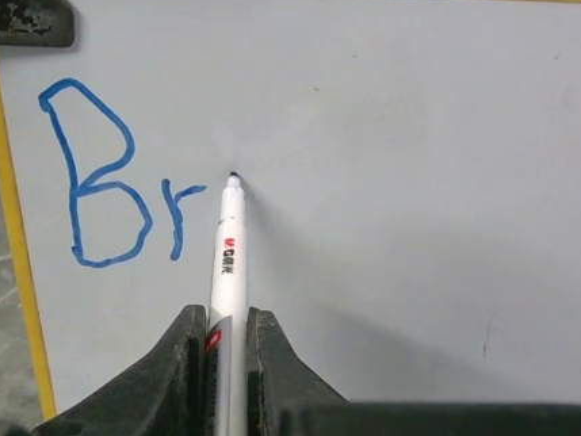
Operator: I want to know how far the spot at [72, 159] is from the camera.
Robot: roughly 0.204 m
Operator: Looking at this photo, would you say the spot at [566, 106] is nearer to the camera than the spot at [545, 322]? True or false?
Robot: true
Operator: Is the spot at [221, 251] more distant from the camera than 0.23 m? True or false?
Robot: false
